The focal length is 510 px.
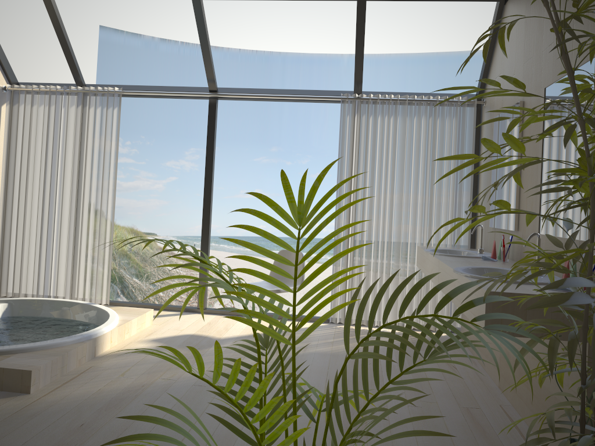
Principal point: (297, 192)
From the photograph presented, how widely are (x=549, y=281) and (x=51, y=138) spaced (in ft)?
14.8

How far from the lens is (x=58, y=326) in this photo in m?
4.05

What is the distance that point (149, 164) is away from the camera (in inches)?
566

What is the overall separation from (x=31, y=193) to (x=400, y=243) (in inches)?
140

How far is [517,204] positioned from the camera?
3415 mm

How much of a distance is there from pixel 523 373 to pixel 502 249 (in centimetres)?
84

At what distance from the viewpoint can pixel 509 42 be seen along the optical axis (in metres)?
3.83

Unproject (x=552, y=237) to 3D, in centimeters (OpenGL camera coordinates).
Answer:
(65, -11, -131)

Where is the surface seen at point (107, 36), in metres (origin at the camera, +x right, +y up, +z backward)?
(-5.09, 4.16, -13.77)

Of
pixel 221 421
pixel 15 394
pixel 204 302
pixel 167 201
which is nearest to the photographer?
pixel 221 421

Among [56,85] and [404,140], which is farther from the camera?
[56,85]

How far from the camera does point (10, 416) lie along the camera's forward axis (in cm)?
245

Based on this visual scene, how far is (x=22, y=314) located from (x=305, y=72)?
1207 centimetres

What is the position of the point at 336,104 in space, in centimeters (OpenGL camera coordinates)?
(115, 256, -1509)

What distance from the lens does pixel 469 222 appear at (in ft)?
14.7

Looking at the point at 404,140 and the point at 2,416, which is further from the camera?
the point at 404,140

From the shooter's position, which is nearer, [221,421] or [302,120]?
[221,421]

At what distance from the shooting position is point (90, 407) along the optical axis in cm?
260

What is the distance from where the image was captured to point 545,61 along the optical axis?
120 inches

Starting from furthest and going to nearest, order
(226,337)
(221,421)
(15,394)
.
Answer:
(226,337)
(15,394)
(221,421)

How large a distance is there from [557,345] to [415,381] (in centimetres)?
29

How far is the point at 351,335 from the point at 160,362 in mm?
1653

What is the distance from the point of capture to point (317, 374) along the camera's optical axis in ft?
10.8
